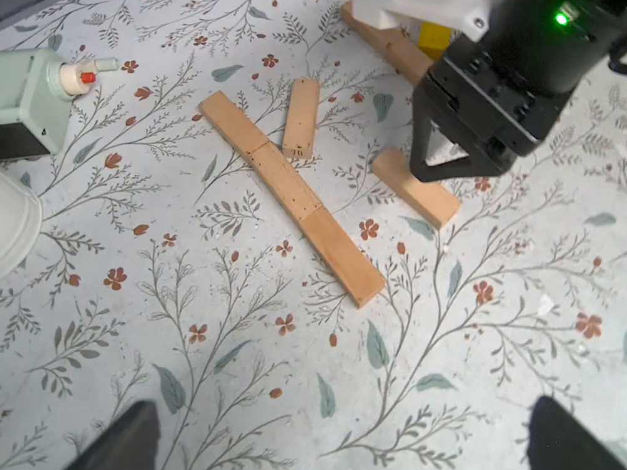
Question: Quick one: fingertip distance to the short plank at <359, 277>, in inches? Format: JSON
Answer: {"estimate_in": 8.3}

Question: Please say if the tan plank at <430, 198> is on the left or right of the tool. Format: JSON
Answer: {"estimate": "right"}

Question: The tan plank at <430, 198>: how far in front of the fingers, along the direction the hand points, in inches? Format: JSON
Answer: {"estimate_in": 9.0}

